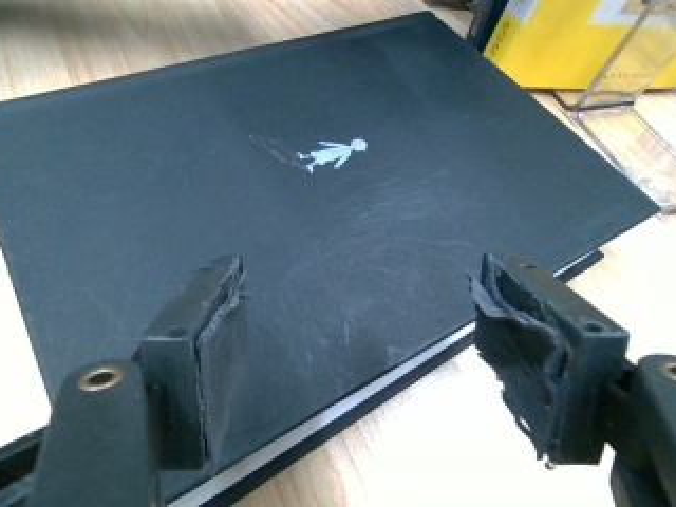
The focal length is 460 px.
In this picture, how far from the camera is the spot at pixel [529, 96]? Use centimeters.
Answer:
20.5
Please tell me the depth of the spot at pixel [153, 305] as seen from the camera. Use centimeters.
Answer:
12.2
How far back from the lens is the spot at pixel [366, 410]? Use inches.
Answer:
6.0
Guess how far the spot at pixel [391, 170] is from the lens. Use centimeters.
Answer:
16.4
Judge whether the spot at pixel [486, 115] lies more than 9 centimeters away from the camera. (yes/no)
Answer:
yes
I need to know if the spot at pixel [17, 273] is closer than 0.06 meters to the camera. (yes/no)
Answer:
no
